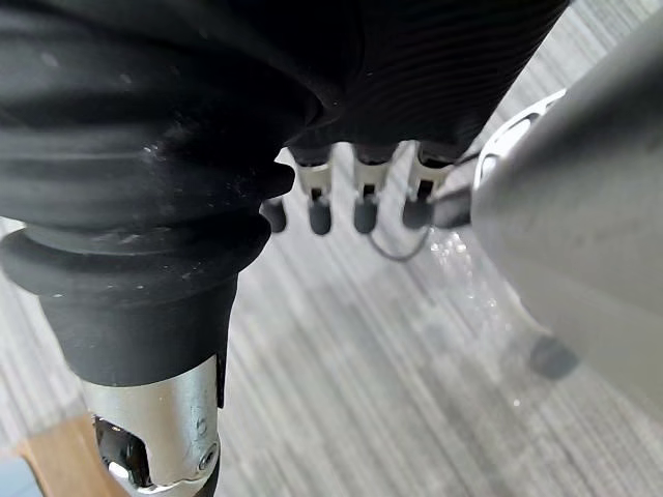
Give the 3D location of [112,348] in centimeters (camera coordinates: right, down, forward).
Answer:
(-3.9, 1.6, 5.8)

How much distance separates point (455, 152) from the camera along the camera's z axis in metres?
0.12

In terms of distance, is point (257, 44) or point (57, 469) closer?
point (257, 44)

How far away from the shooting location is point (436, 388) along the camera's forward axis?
0.59 metres

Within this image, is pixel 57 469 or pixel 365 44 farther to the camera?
pixel 57 469

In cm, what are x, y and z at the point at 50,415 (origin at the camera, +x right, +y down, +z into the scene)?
(-81.1, 46.1, 92.2)

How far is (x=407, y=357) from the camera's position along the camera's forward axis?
23.60 inches

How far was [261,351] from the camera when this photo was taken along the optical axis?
2.242 feet

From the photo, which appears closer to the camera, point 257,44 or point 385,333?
point 257,44

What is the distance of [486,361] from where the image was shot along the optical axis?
0.57m

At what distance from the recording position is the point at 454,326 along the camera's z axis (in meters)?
0.58

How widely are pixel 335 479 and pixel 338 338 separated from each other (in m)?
0.31

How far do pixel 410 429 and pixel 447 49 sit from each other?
2.210ft

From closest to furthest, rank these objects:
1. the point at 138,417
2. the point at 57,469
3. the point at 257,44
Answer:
the point at 257,44
the point at 138,417
the point at 57,469

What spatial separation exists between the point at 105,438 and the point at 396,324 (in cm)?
57.2

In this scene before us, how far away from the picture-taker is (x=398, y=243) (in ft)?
1.97

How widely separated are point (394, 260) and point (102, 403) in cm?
56.9

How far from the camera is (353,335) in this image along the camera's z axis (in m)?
0.62

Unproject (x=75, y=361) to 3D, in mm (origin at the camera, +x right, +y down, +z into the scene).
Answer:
(-48, 20, 61)

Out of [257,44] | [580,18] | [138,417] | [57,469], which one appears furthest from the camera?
[57,469]

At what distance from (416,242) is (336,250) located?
15.4 centimetres

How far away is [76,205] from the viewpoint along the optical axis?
0.05 meters

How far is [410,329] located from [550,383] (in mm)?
252
